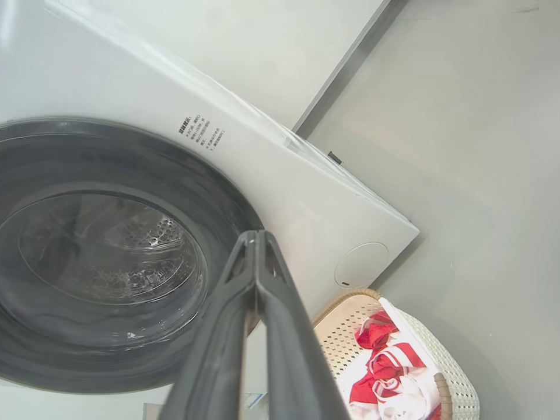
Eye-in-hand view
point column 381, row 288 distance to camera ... 23 in
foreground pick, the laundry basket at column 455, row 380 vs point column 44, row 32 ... point column 44, row 32
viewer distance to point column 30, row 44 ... 11 in
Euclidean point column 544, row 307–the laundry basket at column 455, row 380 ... 6 in
